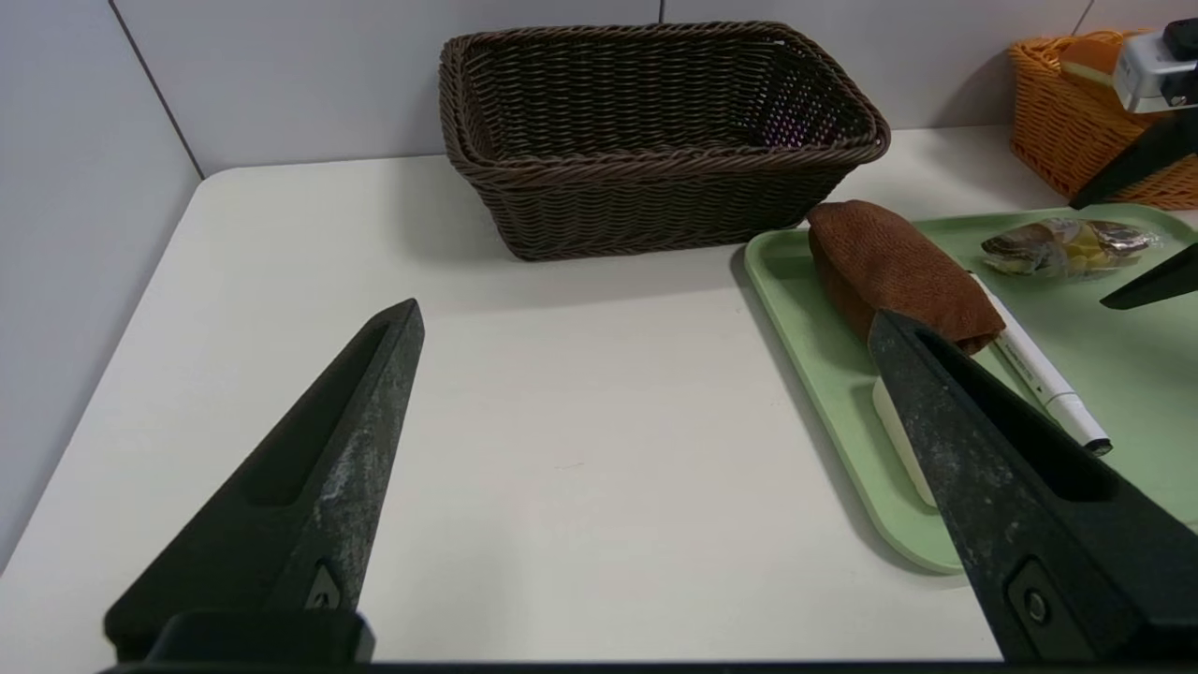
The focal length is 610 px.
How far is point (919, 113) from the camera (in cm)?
60.2
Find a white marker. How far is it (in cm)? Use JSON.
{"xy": [1038, 373], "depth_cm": 37.0}
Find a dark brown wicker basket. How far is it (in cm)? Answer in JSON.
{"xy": [656, 131], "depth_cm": 54.7}
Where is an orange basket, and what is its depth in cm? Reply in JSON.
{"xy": [1059, 131], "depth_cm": 52.0}
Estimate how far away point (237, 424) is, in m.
0.35
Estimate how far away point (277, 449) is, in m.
0.08
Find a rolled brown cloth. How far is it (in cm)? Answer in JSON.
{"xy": [890, 271], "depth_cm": 36.3}
